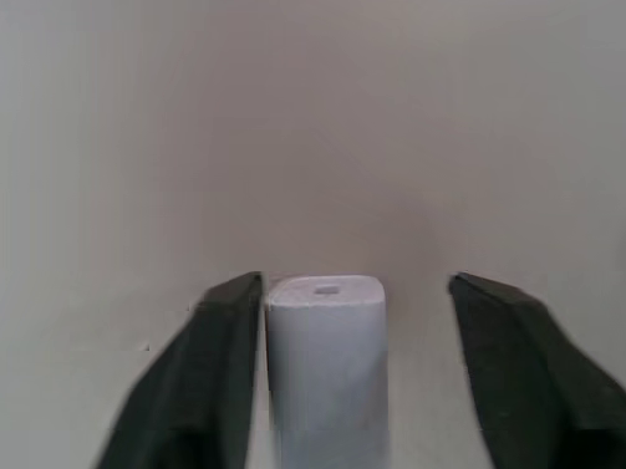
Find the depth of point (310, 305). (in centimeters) 8.7
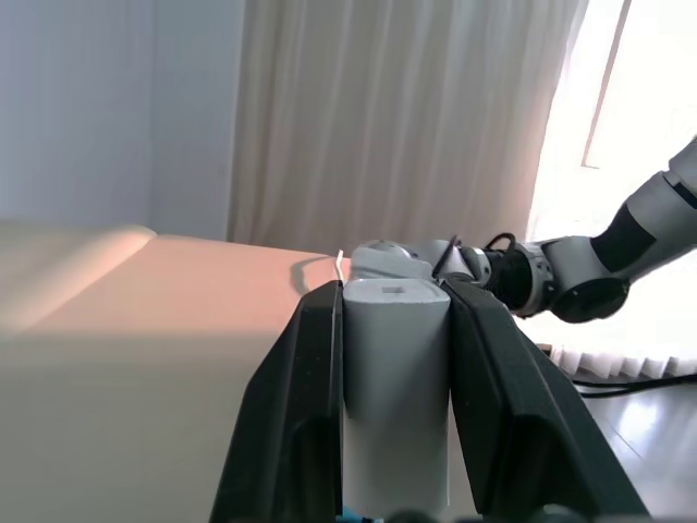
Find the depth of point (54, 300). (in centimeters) 43.4
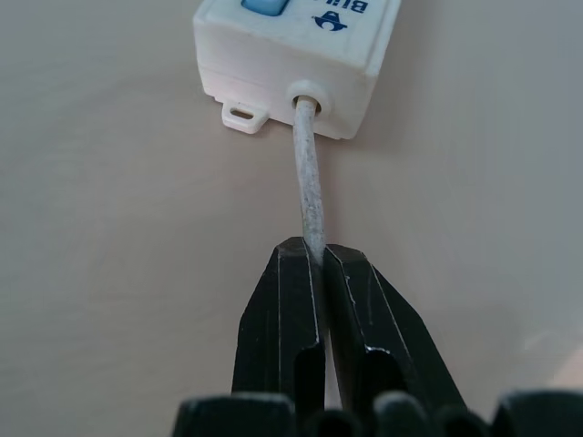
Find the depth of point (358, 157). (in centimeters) 14.5
